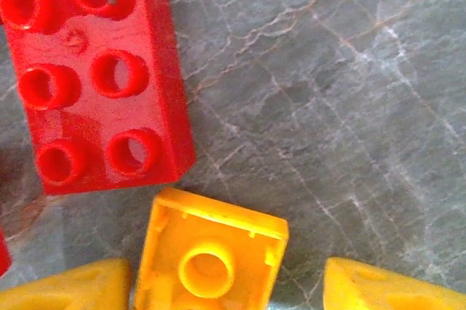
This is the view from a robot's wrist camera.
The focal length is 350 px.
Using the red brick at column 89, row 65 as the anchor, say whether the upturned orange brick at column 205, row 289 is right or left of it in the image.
right
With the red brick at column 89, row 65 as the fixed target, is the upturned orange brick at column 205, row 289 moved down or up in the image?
up
